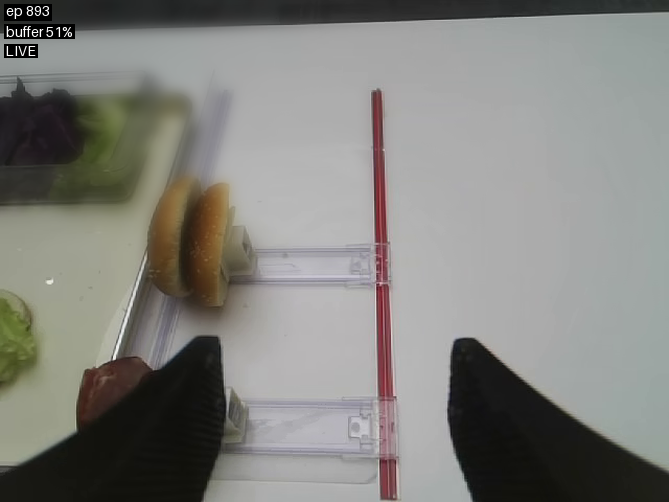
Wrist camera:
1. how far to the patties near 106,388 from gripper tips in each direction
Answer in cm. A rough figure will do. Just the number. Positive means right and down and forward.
(-13, 12, 15)
